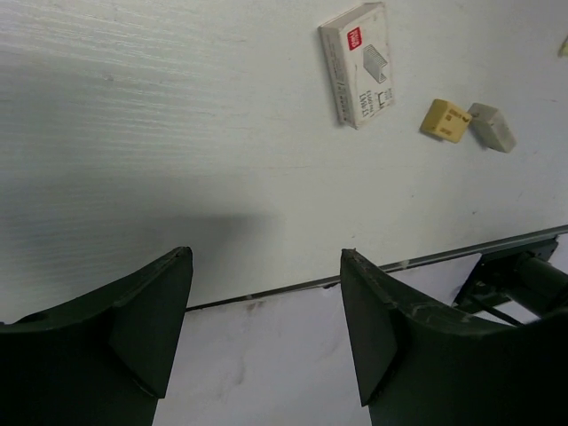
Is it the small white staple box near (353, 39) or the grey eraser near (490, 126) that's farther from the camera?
the grey eraser
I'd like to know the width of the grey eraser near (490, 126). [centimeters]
2.2 cm
